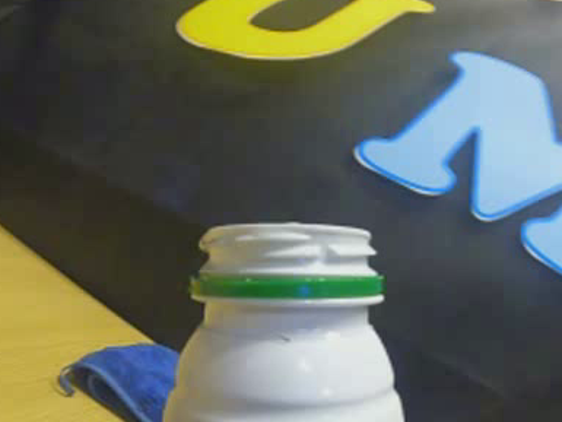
How far from the camera would you say the spot at [529, 327] is in centimetres? Format: JSON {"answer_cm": 41.7}
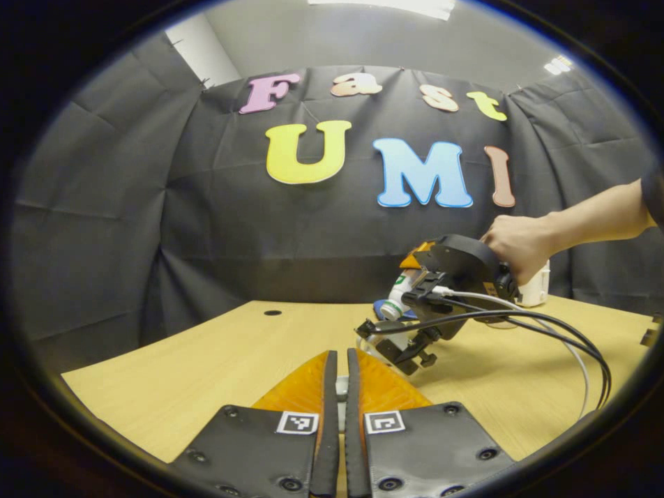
How far from the camera would you say the spot at [280, 374] is in centimetres? Format: JSON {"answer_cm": 31.0}
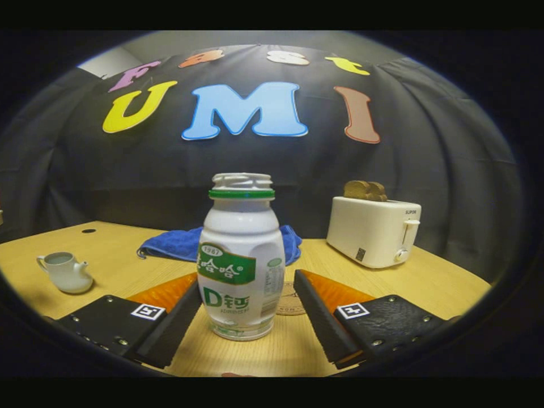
How far from the camera would you say the spot at [238, 158] is in centimetres? Format: JSON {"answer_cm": 43.5}
